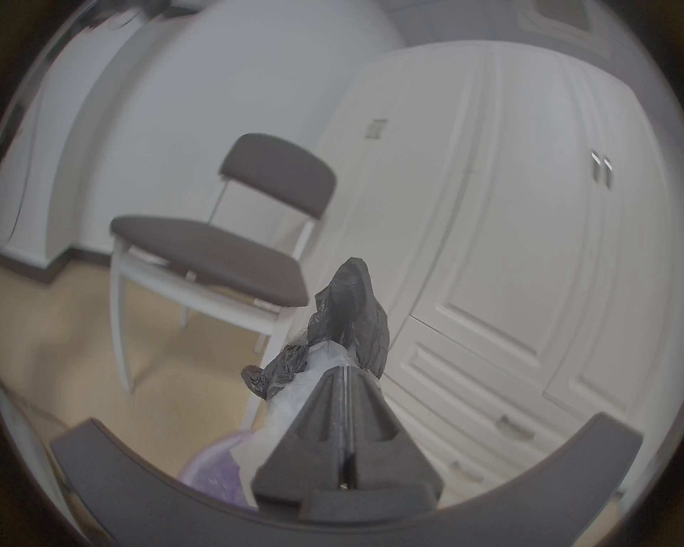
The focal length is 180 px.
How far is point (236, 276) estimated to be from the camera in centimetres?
25.0

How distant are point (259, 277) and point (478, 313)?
1.564 ft

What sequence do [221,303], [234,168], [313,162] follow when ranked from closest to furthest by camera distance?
[221,303] → [234,168] → [313,162]

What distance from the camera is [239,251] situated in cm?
36.2

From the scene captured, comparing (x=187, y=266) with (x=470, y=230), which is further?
(x=470, y=230)

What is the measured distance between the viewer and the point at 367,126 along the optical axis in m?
0.68

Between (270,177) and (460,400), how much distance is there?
83.5 cm

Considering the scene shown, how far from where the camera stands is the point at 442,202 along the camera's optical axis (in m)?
0.47

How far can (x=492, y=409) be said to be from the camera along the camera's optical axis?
0.30 meters

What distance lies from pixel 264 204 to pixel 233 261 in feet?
2.94

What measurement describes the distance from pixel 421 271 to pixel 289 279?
34.2 centimetres

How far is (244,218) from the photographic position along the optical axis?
99.2 centimetres

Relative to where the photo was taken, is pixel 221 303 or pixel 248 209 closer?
pixel 221 303

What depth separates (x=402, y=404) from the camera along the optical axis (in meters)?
0.44

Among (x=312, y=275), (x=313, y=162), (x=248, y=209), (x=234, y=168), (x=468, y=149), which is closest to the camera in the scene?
(x=468, y=149)

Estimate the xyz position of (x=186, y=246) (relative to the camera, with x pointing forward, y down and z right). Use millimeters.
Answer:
(235, -43, -245)

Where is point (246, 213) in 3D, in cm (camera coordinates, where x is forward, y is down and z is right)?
(99.1, -35.7, -56.5)

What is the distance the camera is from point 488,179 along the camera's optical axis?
38.8cm

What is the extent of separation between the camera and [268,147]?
51.9 cm

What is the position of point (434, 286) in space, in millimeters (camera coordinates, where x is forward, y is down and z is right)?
(453, 32, 241)

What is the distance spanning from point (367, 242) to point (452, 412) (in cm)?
55.0

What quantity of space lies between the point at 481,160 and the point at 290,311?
0.63m

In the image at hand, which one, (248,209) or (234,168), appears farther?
(248,209)
